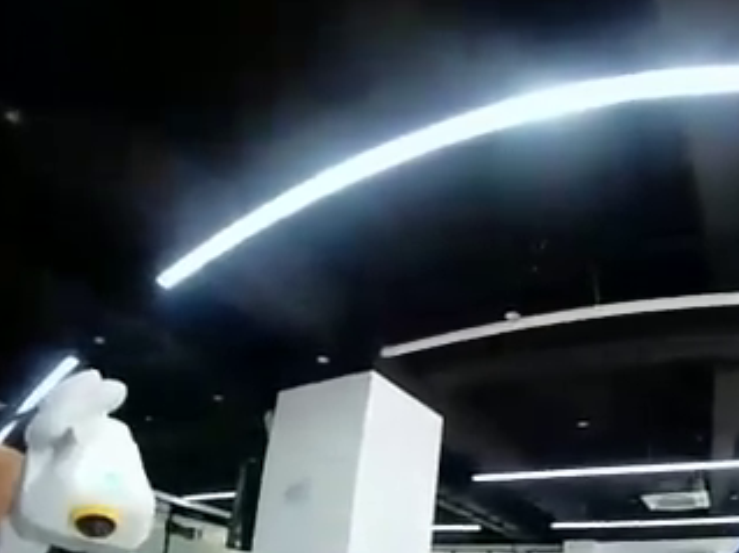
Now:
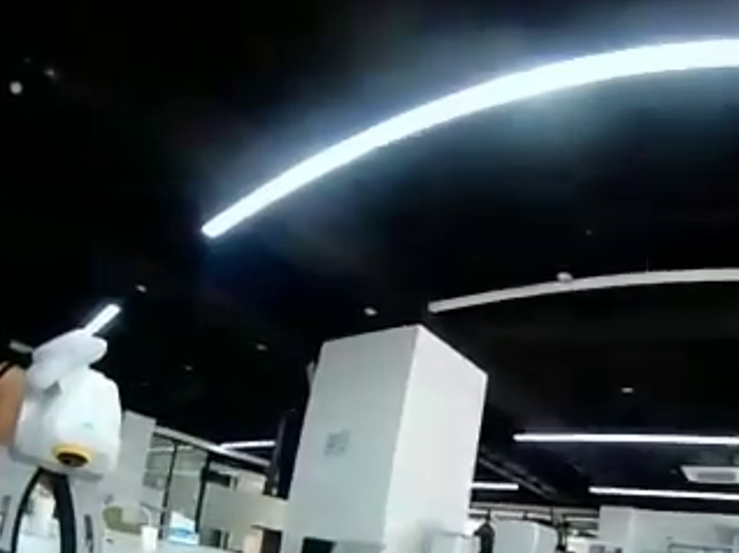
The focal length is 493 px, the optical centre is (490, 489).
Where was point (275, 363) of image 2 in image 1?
[232, 413]
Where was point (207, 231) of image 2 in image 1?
[162, 281]
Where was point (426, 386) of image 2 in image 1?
[382, 432]
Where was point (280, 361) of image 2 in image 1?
[236, 411]
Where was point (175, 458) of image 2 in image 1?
hidden
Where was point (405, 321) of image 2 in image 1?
[358, 368]
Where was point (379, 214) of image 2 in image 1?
[331, 261]
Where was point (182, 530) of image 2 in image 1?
out of view
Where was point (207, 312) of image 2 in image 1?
[165, 363]
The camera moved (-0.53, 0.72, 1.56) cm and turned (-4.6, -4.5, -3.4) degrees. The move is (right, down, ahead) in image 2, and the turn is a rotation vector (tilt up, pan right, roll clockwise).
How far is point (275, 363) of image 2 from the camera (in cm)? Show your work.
Match in image 1: (232, 413)
Lens distortion: too large to triangulate
Depth by eye ≈ 432.8 cm
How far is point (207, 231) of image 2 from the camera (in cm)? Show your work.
Match in image 1: (162, 281)
Lens distortion: too large to triangulate
Depth by eye ≈ 232.0 cm
